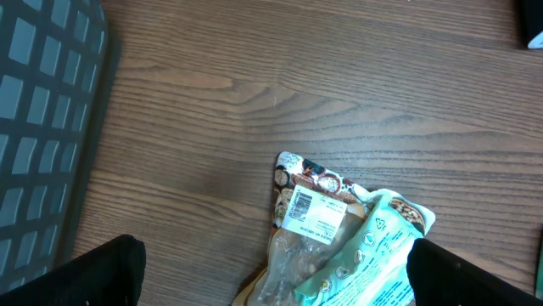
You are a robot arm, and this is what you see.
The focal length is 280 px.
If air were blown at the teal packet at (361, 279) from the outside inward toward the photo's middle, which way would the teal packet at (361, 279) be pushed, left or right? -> left
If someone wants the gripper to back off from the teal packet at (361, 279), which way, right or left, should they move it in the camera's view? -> left
